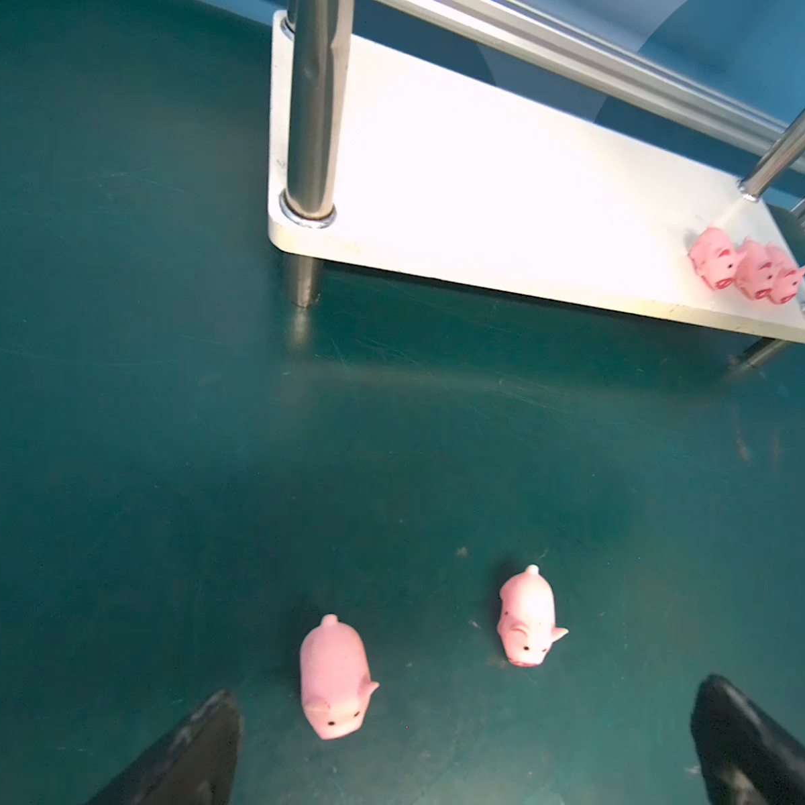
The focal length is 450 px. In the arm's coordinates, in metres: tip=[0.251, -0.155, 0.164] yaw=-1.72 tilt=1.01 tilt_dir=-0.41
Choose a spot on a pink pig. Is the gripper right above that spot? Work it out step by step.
Pink pig: pixel (337, 685)
Spot straight below the gripper: (348, 701)
Gap right in the picture ≈ -0.006 m
Gap up in the picture ≈ 0.005 m
Picture right, in the arm's axes = (cos(yaw), sin(yaw)) = (cos(-1.72), sin(-1.72)) = (-0.149, -0.989)
Picture up, in the arm's axes = (-sin(yaw), cos(yaw)) = (0.989, -0.149)
Move = gap right × picture right + gap up × picture up = -0.006 × (-0.149, -0.989) + 0.005 × (0.989, -0.149) = (0.006, 0.005) m
New position = tip + move = (0.251, -0.155) + (0.006, 0.005) = (0.257, -0.150) m
Distance to move = √(0.006² + 0.005²) = 0.008 m
Lined up (within 0.02 m)? 0.008 < 0.02, so yes
